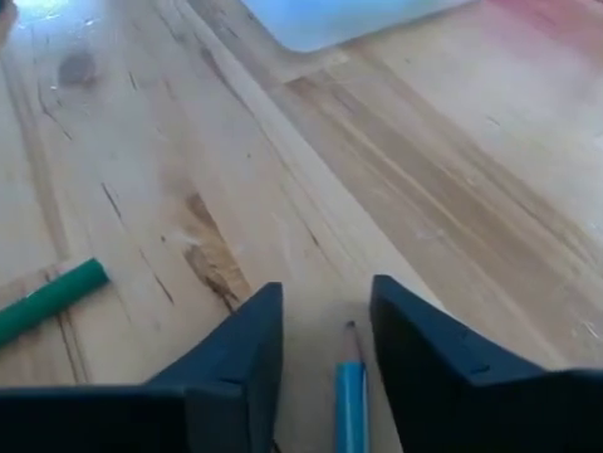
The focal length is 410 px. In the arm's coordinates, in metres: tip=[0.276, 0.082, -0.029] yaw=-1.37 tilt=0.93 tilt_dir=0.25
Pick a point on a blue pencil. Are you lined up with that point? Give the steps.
Blue pencil: at (352, 403)
Where the gripper would land if it went straight down: (327, 297)
Offset right in the picture ≈ 0.005 m
Offset up in the picture ≈ -0.026 m
Picture right, in the arm's axes = (cos(yaw), sin(yaw)) = (cos(-1.37), sin(-1.37)) = (0.199, -0.980)
Picture up, in the arm's axes = (-sin(yaw), cos(yaw)) = (0.980, 0.199)
Move = offset right × picture right + offset up × picture up = 0.005 × (0.199, -0.980) + (-0.026) × (0.980, 0.199) = (-0.024, -0.010) m
Target = tip + move = (0.276, 0.082) + (-0.024, -0.010) = (0.252, 0.072) m
Distance to move = √((-0.024)² + (-0.010)²) = 0.026 m
Lined up (within 0.02 m)? 0.026 ≥ 0.02, so no
